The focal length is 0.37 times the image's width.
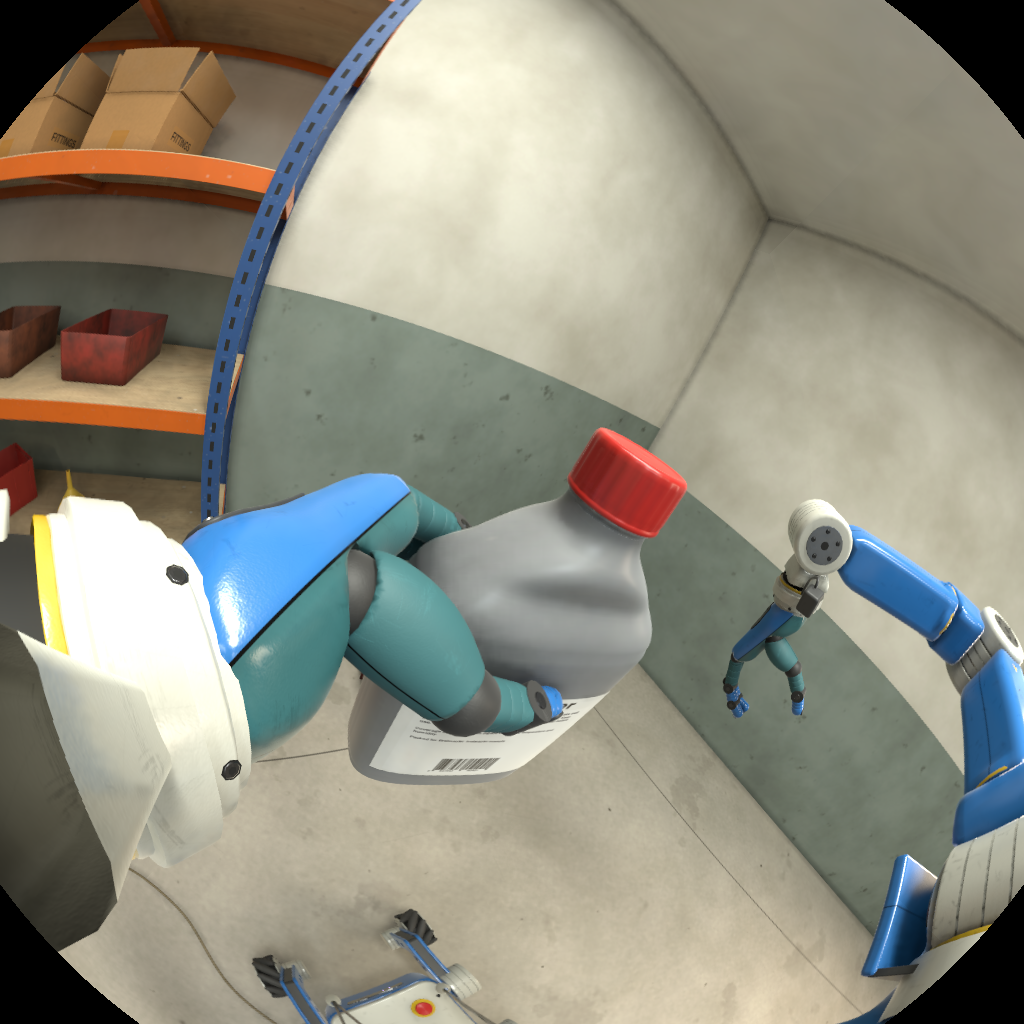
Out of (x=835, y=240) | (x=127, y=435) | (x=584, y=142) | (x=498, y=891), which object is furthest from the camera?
(x=835, y=240)

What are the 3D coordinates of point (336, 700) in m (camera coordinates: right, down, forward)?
(-0.608, 0.653, 1.114)

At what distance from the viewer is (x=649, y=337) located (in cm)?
156.4

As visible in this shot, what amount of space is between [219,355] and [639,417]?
184.3cm

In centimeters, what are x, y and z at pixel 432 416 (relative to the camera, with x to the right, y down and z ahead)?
(-27.5, -33.1, 127.5)

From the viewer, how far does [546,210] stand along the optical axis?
3.200 ft

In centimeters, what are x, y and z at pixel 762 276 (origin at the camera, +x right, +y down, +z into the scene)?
(138.8, -130.5, 150.9)

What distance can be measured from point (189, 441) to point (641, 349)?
181.3cm

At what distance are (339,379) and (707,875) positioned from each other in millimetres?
2323

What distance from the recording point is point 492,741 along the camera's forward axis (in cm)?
16.5

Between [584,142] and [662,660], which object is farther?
[662,660]

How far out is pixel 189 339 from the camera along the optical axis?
0.69 metres

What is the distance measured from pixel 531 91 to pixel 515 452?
1397 mm

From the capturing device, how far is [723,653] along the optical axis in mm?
1664

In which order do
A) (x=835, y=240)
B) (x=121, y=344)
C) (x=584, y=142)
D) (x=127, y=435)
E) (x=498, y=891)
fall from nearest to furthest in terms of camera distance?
(x=121, y=344), (x=127, y=435), (x=498, y=891), (x=584, y=142), (x=835, y=240)

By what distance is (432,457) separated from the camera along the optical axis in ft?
4.53

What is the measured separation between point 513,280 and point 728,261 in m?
1.33

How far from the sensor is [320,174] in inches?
24.10

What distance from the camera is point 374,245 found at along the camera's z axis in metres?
0.82

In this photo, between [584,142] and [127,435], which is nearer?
[127,435]

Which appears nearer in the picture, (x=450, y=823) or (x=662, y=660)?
(x=450, y=823)

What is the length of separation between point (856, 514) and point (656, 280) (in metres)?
1.38

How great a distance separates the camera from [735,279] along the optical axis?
5.240 ft
